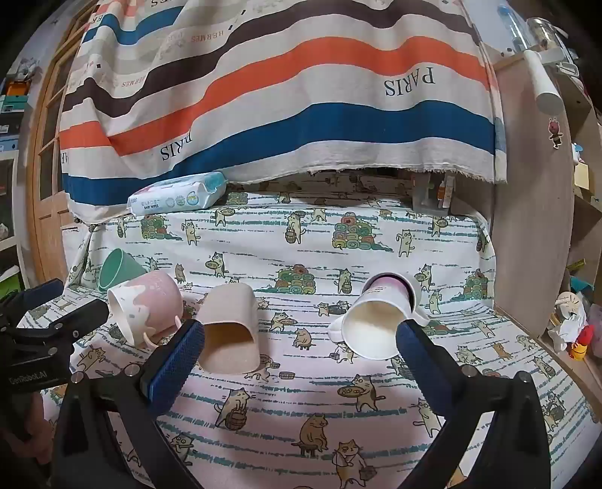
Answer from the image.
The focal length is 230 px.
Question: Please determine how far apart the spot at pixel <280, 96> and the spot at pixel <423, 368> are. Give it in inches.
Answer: 17.0 in

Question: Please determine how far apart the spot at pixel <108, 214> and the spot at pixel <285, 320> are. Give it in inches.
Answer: 18.7 in

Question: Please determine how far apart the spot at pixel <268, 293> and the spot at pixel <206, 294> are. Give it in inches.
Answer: 4.4 in

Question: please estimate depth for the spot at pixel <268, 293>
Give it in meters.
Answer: 0.409 m

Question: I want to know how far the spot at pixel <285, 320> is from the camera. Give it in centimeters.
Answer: 32.8 cm

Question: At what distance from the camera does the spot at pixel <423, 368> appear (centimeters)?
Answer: 7.4 cm

